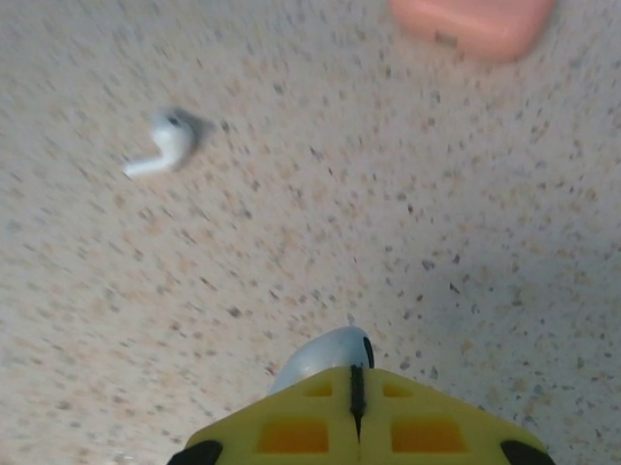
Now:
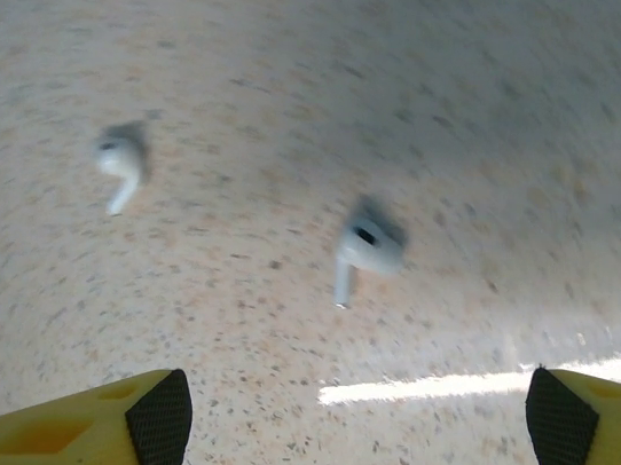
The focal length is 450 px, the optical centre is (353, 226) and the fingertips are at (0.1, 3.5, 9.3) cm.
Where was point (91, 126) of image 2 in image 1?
[164, 98]
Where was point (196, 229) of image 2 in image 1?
[186, 235]
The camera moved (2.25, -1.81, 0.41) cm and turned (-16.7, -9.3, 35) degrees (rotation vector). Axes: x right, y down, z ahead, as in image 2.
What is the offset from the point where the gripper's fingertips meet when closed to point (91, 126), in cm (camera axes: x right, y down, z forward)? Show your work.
In image 1: (164, 98)
Lens distortion: small
Without the rotation = (164, 98) rotated by (16.7, 9.3, -35) degrees = (151, 83)
Disparity in x = 151 - 91 = 60 px
Pixels from centre = 151 - 353 = -202 px
Depth = (focal length * move right - pixels from centre * move ahead) / disparity = (450 * 2.25 - (-202) * 0.41) / 60 = (1012.5 - (-82.82)) / 60 = 1095.32 / 60 = 18.3 cm
Right of the camera = (x - centre x) * depth / focal length = (91 - 353) * 18.3 / 450 = -10.7 cm
Down from the camera = (y - centre y) * depth / focal length = (126 - 226) * 18.3 / 450 = -4.1 cm
From the fingertips = (right, down, depth) - fingertips = (-10.7, -4.1, 18.3) - (0.1, 3.5, 9.3) = (-10.8, -7.6, 9.0) cm
Between the fingers? no
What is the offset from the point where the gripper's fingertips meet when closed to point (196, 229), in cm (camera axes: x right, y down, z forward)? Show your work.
In image 1: (186, 235)
Lens distortion: small
Without the rotation = (186, 235) rotated by (16.7, 9.3, -35) degrees = (256, 183)
Disparity in x = 256 - 196 = 60 px
Pixels from centre = 256 - 353 = -97 px
Depth = (focal length * move right - pixels from centre * move ahead) / disparity = (450 * 2.25 - (-97) * 0.41) / 60 = (1012.5 - (-39.77)) / 60 = 1052.27 / 60 = 17.5 cm
Right of the camera = (x - centre x) * depth / focal length = (196 - 353) * 17.5 / 450 = -6.1 cm
Down from the camera = (y - centre y) * depth / focal length = (229 - 226) * 17.5 / 450 = 0.1 cm
From the fingertips = (right, down, depth) - fingertips = (-6.1, 0.1, 17.5) - (0.1, 3.5, 9.3) = (-6.2, -3.4, 8.2) cm
Between the fingers? no
